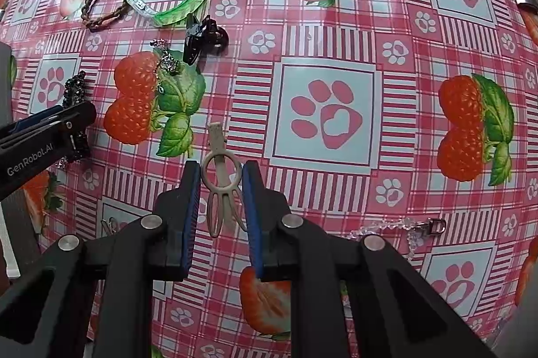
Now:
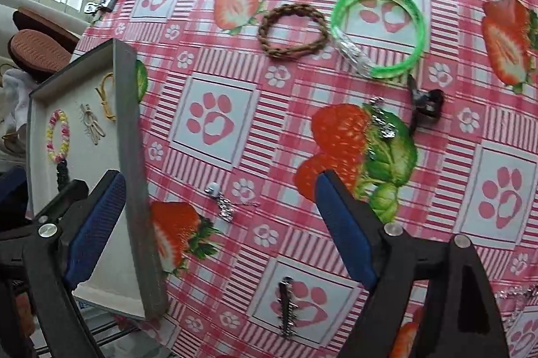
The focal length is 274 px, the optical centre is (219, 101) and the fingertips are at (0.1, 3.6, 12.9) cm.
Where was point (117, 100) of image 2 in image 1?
out of view
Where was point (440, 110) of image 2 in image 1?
[222, 37]
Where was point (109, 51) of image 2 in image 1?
out of view
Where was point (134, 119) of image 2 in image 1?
[5, 103]
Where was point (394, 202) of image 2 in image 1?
[188, 131]
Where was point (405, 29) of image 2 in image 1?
out of view
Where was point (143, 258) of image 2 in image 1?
[12, 222]
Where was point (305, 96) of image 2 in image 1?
[111, 53]
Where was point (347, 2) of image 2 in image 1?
out of view
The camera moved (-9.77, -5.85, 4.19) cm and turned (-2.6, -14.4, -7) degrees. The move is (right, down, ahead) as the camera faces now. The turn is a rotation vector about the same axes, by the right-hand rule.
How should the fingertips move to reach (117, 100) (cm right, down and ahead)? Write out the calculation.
Same point in image 1: out of view, so can't triangulate
Depth ≈ 25.5 cm
Right of the camera ≈ -9.9 cm
Down from the camera ≈ -0.1 cm
From the fingertips = (right, down, depth) − fingertips = (-9.9, -0.1, 25.5) − (0.1, 3.6, 12.9) = (-10.0, -3.7, 12.6) cm
Would closing now pinch that exact spot? no
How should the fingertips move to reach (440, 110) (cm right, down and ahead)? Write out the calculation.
Same point in image 1: (222, 37)
Lens distortion: too large to triangulate
Depth ≈ 13.9 cm
Right of the camera ≈ 14.8 cm
Down from the camera ≈ 0.6 cm
From the fingertips = (right, down, depth) − fingertips = (14.8, 0.6, 13.9) − (0.1, 3.6, 12.9) = (14.7, -3.0, 1.0) cm
Would closing now pinch that exact spot? no
